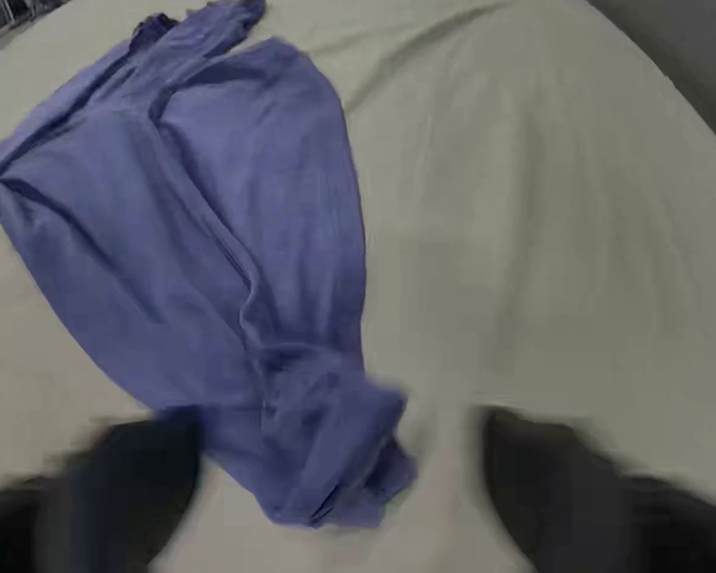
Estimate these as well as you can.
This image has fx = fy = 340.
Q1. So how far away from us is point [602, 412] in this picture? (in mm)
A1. 152 mm

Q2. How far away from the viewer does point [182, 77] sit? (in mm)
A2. 265 mm

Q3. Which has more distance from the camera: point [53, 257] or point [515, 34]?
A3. Point [515, 34]

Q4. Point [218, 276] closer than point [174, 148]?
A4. Yes

